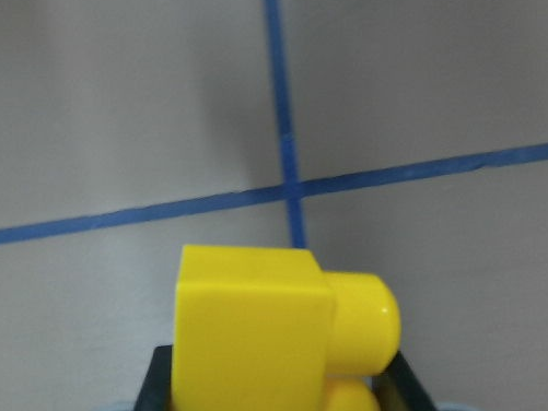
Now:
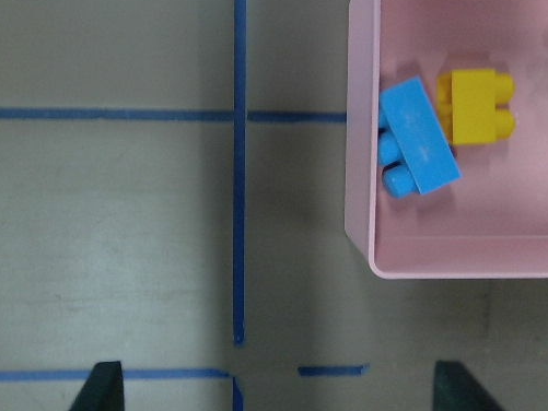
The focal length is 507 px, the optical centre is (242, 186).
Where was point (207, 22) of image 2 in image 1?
out of view
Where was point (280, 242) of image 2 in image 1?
out of view
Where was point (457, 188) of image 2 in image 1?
out of view
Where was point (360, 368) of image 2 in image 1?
out of view
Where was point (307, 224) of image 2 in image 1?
out of view
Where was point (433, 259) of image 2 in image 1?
out of view
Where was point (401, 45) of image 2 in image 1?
out of view
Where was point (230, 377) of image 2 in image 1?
out of view
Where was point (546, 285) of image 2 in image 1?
out of view
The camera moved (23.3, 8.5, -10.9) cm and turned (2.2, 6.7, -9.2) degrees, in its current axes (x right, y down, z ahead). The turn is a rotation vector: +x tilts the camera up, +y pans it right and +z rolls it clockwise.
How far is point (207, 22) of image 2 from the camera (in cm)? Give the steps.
In image 1: out of view, so can't triangulate
Depth by eye ≈ 44.0 cm
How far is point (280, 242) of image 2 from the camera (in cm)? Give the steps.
In image 1: out of view, so can't triangulate
Depth by eye ≈ 46.1 cm
